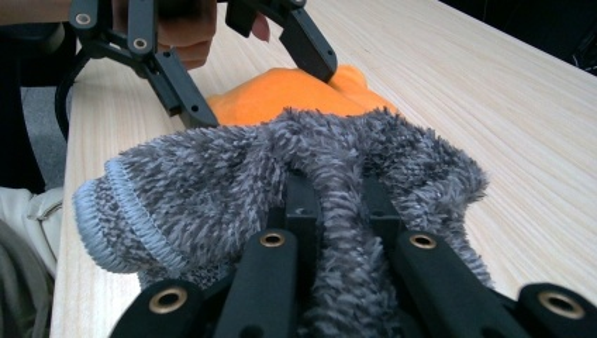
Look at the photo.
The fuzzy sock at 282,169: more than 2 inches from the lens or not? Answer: yes
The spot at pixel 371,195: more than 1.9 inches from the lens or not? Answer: yes
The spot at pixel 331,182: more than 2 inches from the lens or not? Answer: yes
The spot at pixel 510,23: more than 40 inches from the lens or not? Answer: yes
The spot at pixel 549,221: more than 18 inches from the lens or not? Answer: no
